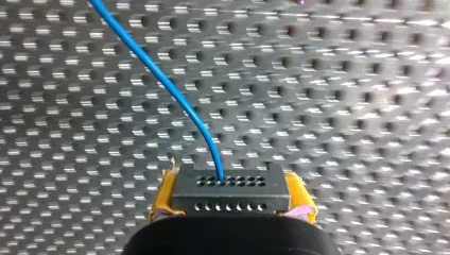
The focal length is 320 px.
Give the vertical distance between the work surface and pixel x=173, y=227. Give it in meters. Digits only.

0.160

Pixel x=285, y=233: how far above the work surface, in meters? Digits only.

0.159

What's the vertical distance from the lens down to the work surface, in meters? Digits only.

0.225

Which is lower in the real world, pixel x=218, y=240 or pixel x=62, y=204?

pixel x=62, y=204

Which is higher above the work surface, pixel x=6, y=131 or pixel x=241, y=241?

pixel x=241, y=241

